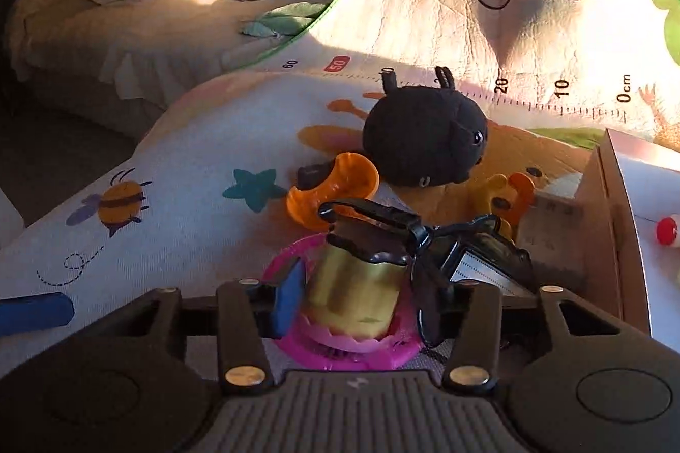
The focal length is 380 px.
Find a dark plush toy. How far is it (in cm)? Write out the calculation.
Pixel: (423, 136)
Opposite edges: (363, 130), (486, 123)
Apparent size = sqrt((486 - 363)^2 + (130 - 123)^2) = 123 px
True size ≈ 8.8 cm
Distance from the camera = focal length * true size / apparent size = 380 * 8.8 / 123 = 27.2 cm
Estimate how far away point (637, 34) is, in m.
0.41
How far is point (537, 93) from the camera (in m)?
0.53
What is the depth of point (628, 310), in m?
0.12
